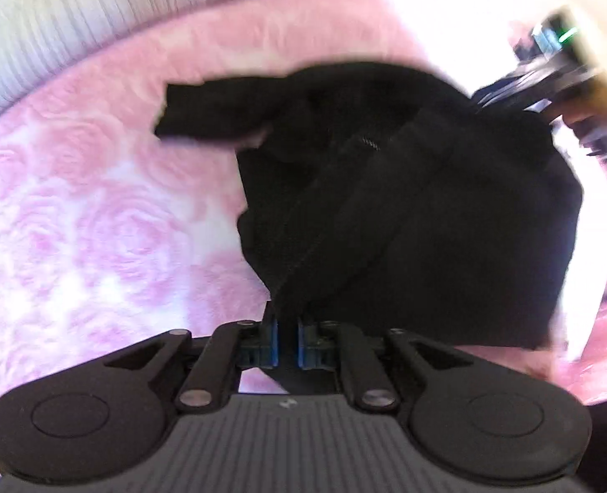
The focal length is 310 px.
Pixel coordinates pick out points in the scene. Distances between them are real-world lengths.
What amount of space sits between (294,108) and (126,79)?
0.23 m

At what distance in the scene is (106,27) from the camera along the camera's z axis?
1.074 feet

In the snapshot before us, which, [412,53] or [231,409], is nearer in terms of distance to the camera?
[231,409]

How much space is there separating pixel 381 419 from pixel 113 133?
1.130ft

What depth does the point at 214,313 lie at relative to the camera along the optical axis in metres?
0.23

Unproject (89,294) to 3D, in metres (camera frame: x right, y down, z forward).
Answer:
(-0.186, 0.043, 0.224)

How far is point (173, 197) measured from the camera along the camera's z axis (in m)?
0.26

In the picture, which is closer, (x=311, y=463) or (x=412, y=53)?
(x=311, y=463)

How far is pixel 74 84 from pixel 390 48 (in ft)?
1.54

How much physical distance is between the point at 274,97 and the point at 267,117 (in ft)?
0.07

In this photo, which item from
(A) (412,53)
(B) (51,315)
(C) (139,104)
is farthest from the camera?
(A) (412,53)

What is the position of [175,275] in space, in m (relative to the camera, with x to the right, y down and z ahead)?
(-0.102, 0.023, 0.234)

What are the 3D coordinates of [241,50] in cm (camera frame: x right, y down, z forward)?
(-7.9, -25.5, 34.3)

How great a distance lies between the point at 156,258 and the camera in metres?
0.24

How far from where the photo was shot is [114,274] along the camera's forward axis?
0.23 meters

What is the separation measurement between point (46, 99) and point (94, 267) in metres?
0.30

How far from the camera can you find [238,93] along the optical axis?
28.1 cm

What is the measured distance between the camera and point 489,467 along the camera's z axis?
39mm

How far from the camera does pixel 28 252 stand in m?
0.23

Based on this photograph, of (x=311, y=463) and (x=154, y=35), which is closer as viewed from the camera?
(x=311, y=463)

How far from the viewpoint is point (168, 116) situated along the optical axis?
0.28 m

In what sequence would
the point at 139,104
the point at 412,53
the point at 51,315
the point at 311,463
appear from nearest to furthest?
the point at 311,463 → the point at 51,315 → the point at 139,104 → the point at 412,53

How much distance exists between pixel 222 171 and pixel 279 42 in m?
0.23
